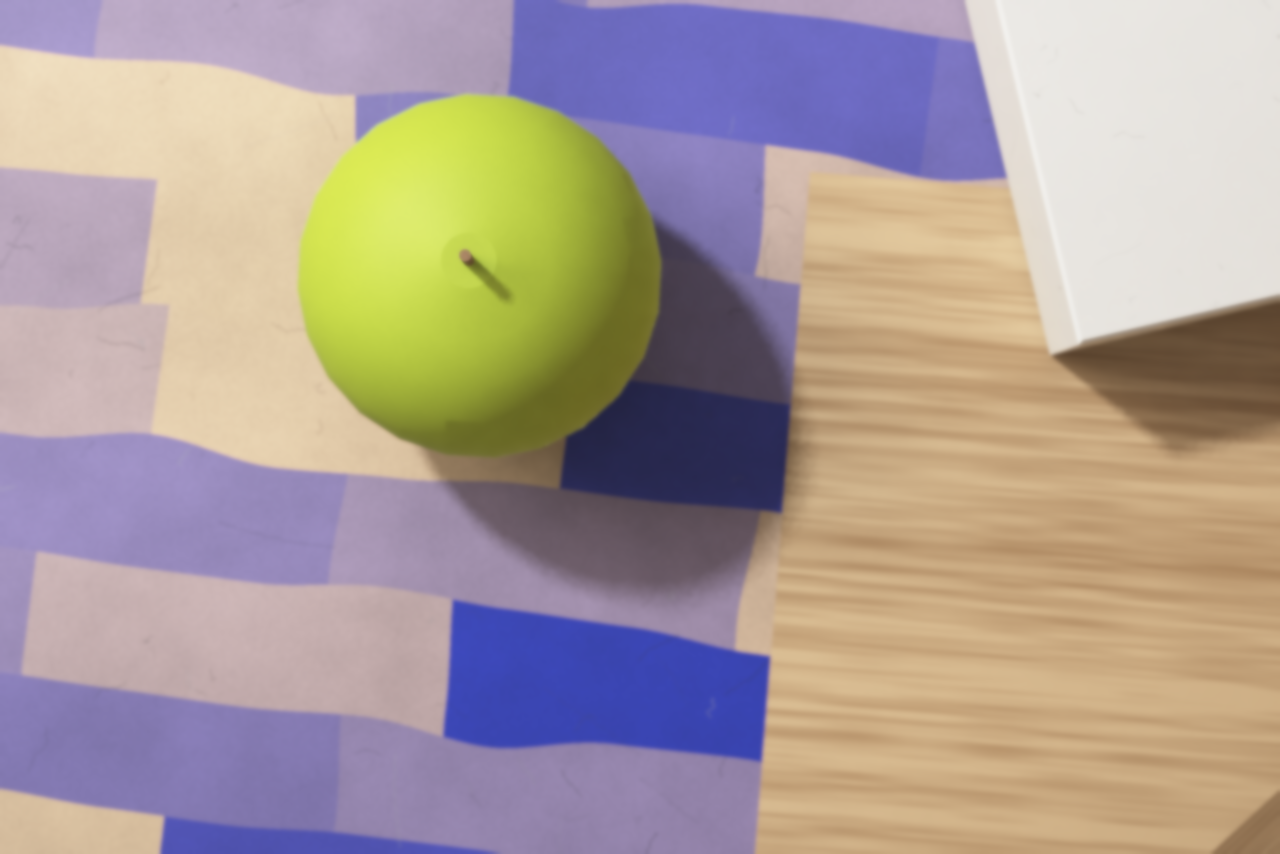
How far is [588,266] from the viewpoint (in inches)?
19.51

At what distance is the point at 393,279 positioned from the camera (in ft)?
1.61

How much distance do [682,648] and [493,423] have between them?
88 millimetres

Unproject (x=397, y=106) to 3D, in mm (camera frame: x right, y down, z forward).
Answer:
(-57, -76, 564)

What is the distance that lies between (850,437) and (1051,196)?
7.7cm

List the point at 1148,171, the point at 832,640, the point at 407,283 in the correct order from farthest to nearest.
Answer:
the point at 832,640 > the point at 1148,171 > the point at 407,283

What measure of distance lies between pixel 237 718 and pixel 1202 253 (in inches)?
9.67

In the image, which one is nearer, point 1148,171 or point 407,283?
point 407,283

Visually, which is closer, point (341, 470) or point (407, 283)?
point (407, 283)

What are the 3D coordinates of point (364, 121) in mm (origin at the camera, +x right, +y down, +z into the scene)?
(-65, -72, 564)

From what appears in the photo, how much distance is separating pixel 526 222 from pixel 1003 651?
0.16 meters

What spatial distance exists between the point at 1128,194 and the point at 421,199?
0.16m

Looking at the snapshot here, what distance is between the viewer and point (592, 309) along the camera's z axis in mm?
497

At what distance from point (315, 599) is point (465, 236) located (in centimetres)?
11.4

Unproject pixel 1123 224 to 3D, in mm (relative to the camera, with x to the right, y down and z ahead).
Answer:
(106, -45, 525)

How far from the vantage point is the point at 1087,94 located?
0.53 meters

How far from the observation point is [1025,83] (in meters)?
0.53

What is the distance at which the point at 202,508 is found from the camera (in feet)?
1.84

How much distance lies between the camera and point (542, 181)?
1.624 ft

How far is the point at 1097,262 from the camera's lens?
524 mm

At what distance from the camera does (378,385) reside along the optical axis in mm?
502

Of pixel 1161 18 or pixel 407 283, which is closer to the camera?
pixel 407 283

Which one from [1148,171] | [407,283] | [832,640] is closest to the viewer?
[407,283]
